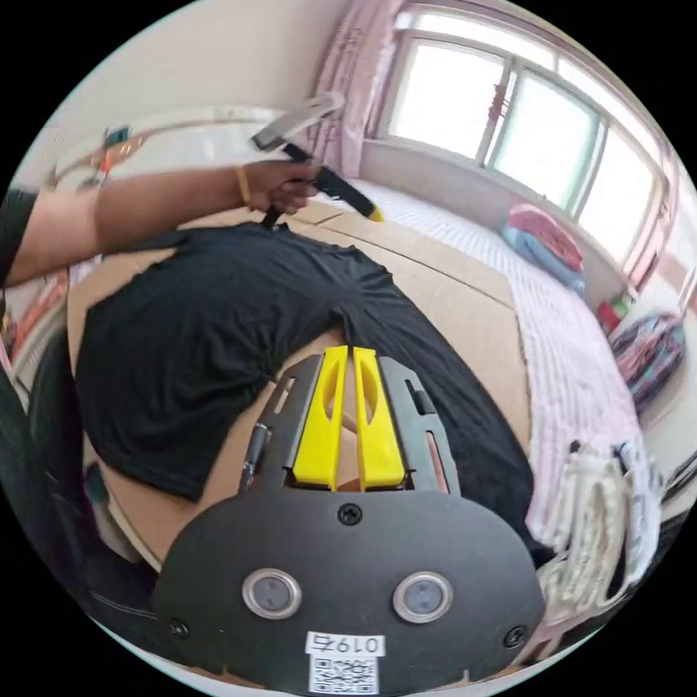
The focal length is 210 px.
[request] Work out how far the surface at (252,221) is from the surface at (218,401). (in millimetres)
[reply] ~802 mm
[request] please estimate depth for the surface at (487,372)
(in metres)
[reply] ~0.367 m
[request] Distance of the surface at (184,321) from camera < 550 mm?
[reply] yes
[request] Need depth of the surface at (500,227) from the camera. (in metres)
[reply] ~1.593 m
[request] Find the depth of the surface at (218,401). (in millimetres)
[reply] ~253 mm
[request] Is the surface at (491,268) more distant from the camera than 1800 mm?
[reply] no
